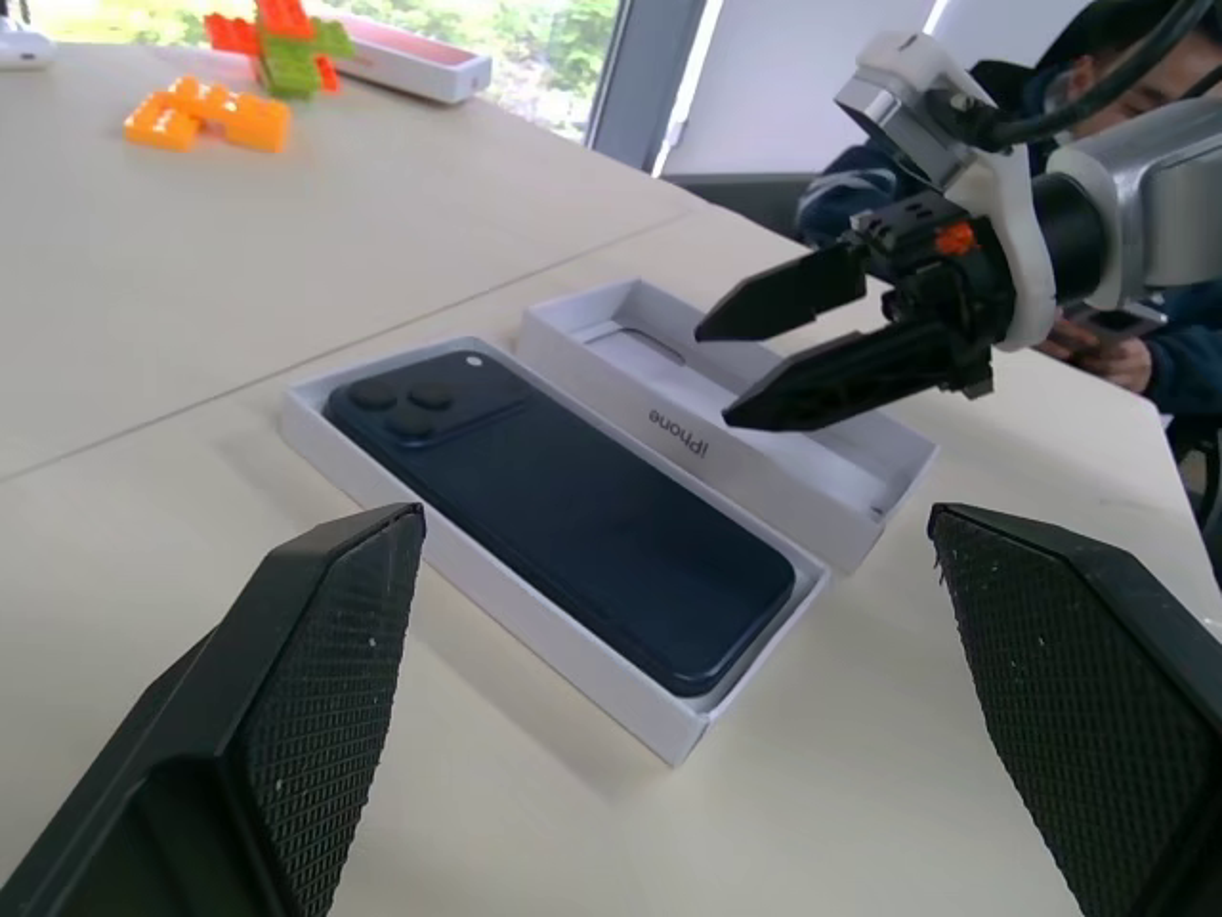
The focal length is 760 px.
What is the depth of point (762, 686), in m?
0.237
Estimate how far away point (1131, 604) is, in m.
0.069
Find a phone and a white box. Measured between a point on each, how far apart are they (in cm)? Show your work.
Phone: pixel (655, 572), depth ≈ 23.7 cm
White box: pixel (631, 335), depth ≈ 40.5 cm
Offset across the image ≈ 10.2 cm
Depth offset = 40.5 − 23.7 = 16.8 cm
Straight-line distance = √(offset across the image² + depth offset²) = √(10.2² + 16.8²) = 19.7 cm
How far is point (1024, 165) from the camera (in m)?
0.231
